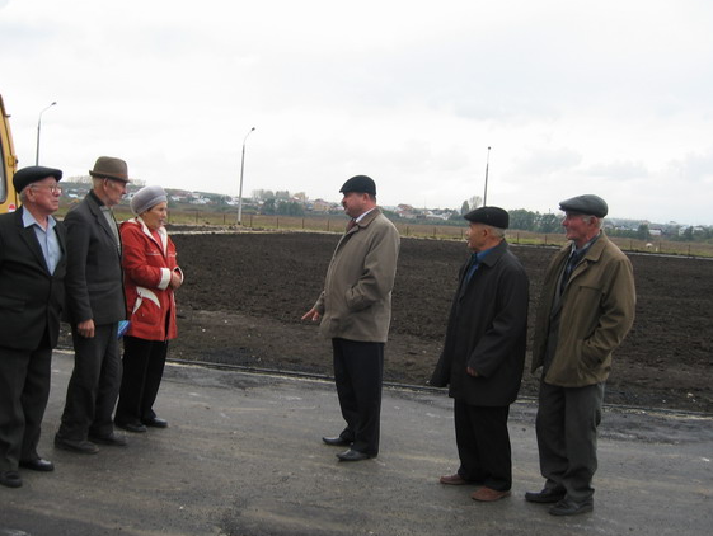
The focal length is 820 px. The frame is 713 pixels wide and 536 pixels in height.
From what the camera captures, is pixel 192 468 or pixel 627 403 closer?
pixel 192 468

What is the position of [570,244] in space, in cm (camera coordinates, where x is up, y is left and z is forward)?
(15, -137, 526)

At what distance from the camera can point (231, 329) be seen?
456 inches

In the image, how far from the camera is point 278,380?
8351 mm

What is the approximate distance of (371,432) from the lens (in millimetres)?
5888

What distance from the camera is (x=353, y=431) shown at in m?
6.13

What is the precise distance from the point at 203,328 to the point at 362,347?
6.06 m

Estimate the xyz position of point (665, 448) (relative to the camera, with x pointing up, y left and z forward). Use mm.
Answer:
(-1454, -2478, 6586)

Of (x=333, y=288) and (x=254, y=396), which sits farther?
(x=254, y=396)

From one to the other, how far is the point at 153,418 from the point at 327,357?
3878mm

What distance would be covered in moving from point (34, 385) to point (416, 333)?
7.82 meters

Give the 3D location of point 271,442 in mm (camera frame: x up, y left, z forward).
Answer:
(-1310, 638, 6117)

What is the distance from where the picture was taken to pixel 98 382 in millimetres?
5856

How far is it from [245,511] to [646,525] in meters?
2.36

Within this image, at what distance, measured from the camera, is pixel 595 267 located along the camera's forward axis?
5.03 m

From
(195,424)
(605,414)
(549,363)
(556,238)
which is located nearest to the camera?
(549,363)

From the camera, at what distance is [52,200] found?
5.14 m

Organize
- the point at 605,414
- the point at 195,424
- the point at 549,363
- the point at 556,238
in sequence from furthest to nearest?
the point at 556,238 → the point at 605,414 → the point at 195,424 → the point at 549,363

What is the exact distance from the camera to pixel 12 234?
16.3ft

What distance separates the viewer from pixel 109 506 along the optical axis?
15.3 ft

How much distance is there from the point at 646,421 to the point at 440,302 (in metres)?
9.21

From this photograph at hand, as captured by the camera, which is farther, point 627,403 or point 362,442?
point 627,403

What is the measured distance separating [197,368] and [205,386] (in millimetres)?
877
